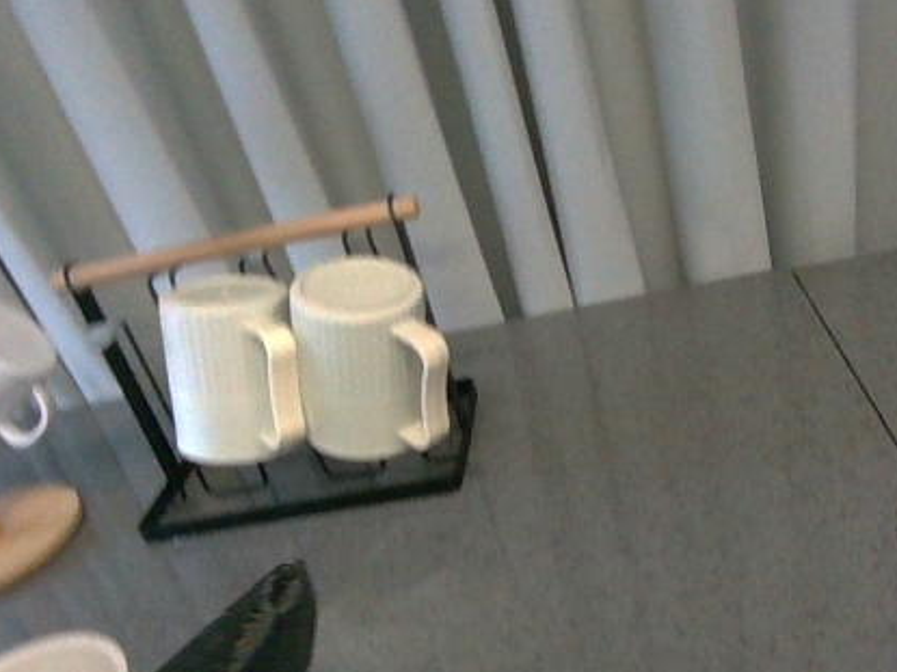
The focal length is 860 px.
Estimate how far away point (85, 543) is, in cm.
58.6
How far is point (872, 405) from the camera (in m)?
0.527
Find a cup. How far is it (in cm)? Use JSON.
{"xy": [375, 366], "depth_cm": 47.0}
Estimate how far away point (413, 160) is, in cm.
68.6
